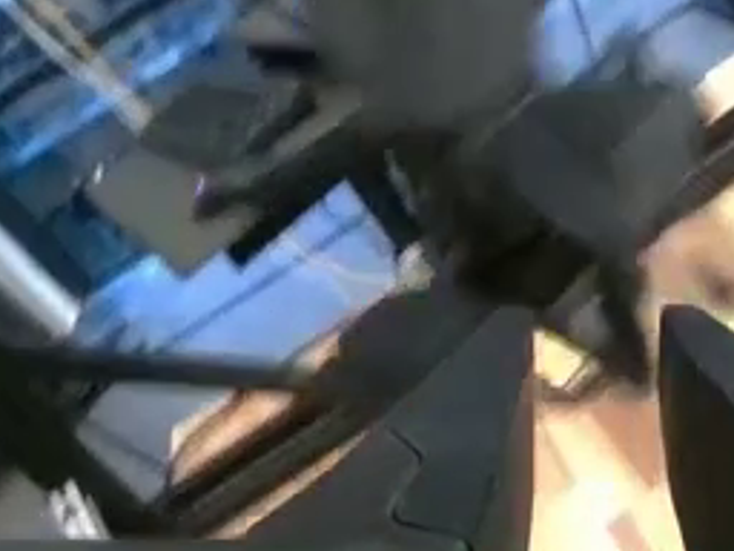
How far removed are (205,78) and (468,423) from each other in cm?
163.7

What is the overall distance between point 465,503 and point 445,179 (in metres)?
0.27

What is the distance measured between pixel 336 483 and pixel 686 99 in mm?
272

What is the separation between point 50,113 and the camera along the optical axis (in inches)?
148.36

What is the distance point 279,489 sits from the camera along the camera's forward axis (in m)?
0.80

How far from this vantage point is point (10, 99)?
3732mm

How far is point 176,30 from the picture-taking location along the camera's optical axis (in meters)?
3.70

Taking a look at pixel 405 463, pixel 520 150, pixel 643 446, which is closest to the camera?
pixel 405 463

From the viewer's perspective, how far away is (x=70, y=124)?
379.3cm

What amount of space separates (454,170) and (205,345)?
282.0 cm

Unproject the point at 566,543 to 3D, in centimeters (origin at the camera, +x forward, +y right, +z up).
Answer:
(57.1, 12.3, -16.2)

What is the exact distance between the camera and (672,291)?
68.6 centimetres

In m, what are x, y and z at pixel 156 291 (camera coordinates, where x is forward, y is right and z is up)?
(3.611, -0.750, -0.048)

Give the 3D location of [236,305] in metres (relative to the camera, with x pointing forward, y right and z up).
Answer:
(3.172, -0.406, -0.090)

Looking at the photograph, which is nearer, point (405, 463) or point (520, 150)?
point (405, 463)

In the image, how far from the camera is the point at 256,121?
4.162 ft

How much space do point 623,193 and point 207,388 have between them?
0.50 m

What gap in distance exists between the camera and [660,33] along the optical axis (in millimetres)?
3165

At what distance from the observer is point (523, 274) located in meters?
0.33

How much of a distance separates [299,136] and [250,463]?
0.51 m

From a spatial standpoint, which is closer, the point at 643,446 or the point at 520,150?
the point at 520,150

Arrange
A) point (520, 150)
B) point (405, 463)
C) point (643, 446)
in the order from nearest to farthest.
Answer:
1. point (405, 463)
2. point (520, 150)
3. point (643, 446)
